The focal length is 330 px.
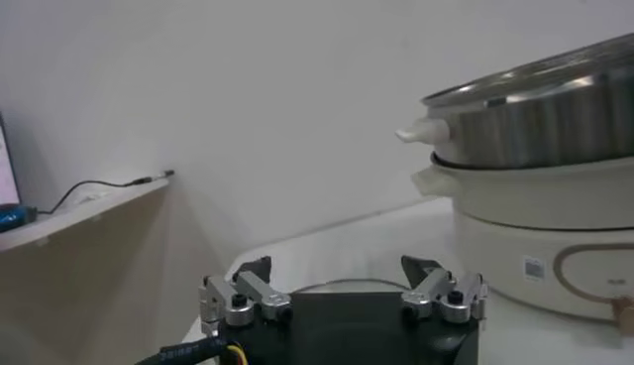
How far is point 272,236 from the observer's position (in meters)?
0.73

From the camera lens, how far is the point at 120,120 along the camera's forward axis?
694 millimetres

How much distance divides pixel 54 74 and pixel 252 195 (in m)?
0.49

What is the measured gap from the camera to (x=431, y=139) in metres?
0.34

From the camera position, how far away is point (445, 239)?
50.6 cm

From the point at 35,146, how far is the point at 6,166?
0.07 metres

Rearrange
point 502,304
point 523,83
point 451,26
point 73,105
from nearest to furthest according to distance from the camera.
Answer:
1. point 523,83
2. point 502,304
3. point 451,26
4. point 73,105

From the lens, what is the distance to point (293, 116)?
0.67 m

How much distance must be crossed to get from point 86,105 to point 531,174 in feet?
2.67

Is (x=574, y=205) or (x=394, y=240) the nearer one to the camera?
(x=574, y=205)

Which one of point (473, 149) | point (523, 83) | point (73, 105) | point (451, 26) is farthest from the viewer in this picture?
point (73, 105)

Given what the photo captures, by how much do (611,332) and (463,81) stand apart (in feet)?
1.65

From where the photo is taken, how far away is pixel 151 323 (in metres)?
0.80

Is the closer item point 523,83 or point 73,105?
point 523,83

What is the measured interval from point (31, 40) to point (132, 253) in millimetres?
494

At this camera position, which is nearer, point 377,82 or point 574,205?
point 574,205

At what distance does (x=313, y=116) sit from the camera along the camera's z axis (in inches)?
26.43

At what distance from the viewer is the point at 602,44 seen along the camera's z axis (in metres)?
0.42

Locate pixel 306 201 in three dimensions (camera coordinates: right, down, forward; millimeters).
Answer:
(-30, 35, 712)

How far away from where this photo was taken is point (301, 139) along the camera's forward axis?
68.3 centimetres

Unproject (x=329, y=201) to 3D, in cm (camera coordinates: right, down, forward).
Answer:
(2.0, 3.5, 71.0)

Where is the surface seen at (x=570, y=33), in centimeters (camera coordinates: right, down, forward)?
(47.7, -29.0, 61.4)

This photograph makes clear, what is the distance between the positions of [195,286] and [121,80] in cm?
48.2
